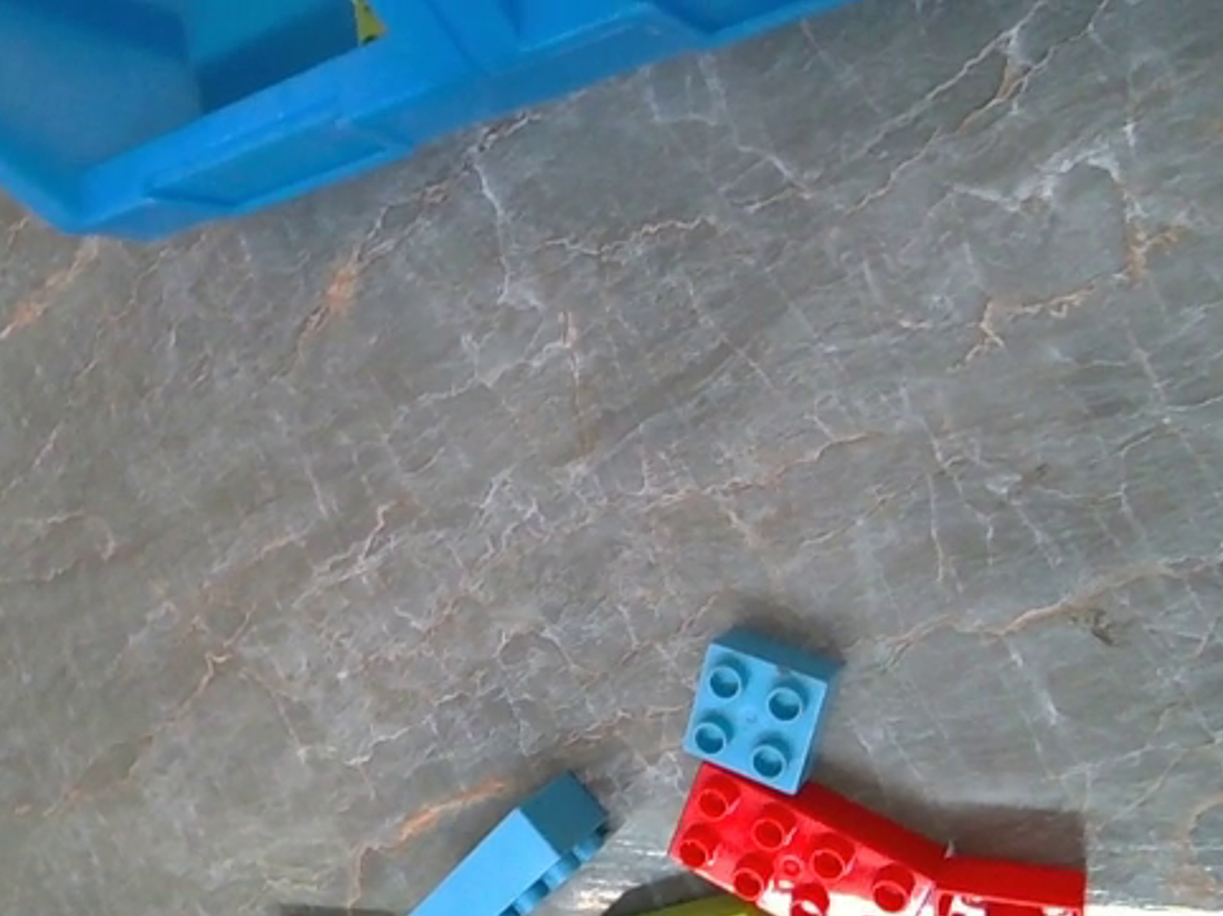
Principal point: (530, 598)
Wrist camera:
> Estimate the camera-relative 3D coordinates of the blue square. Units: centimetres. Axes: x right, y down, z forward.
(5.8, 2.6, 25.2)
